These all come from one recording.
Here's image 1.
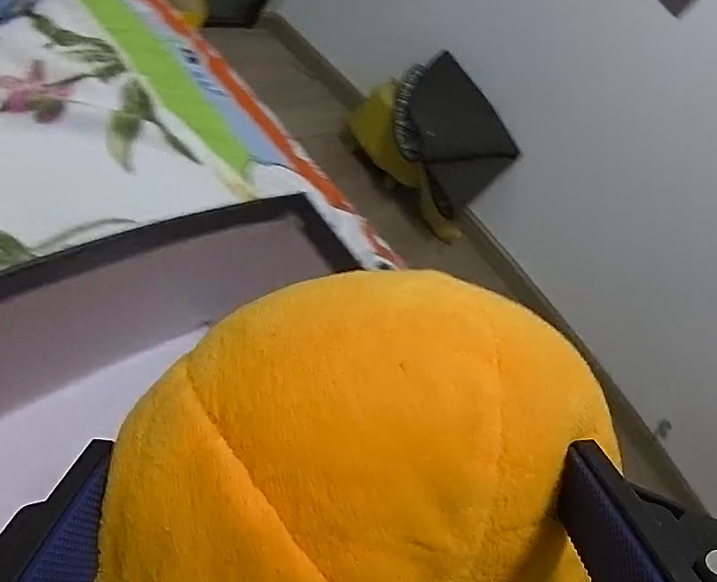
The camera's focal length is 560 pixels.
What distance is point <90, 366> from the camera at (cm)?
24.7 cm.

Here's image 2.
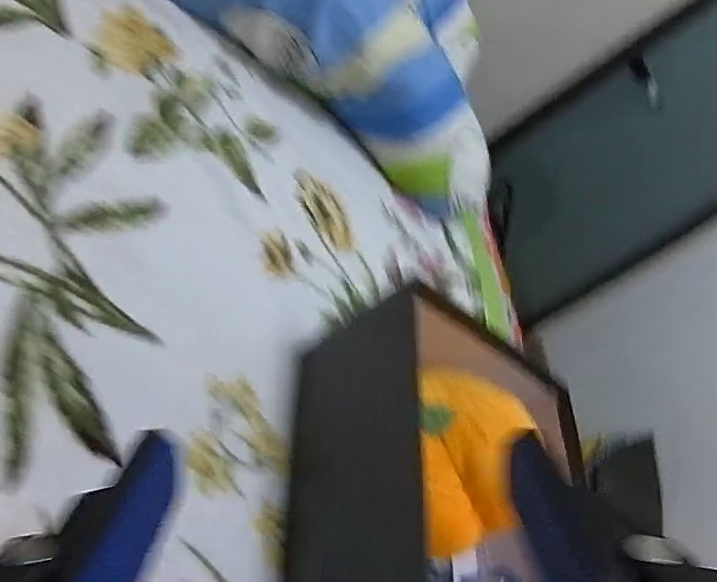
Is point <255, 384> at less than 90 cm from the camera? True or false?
True.

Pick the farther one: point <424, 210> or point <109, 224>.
Point <424, 210>.

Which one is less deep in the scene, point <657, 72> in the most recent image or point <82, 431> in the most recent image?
Point <82, 431> in the most recent image.

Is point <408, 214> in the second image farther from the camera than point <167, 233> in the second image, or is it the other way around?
Point <408, 214> in the second image.

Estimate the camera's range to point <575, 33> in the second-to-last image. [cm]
139.2 cm.

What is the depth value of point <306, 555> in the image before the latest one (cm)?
8.6 cm.

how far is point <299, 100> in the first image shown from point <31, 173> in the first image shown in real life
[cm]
149.5 cm.

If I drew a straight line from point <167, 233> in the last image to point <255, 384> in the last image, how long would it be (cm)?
12.1 cm.

